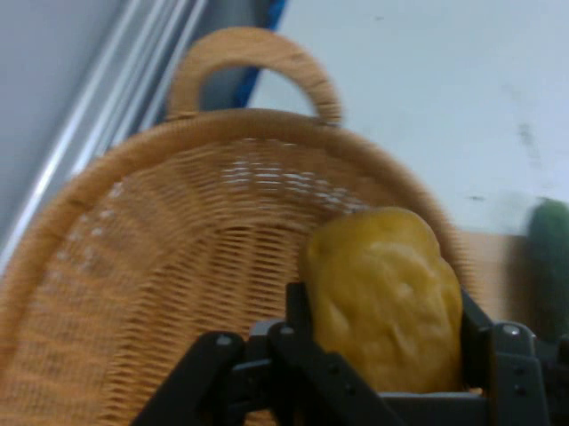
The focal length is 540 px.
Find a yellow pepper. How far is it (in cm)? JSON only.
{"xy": [382, 287], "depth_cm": 14.9}
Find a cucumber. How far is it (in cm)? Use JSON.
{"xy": [548, 237], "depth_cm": 31.8}
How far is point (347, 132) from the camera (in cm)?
30.7
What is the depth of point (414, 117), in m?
0.392
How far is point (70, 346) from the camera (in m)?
0.324
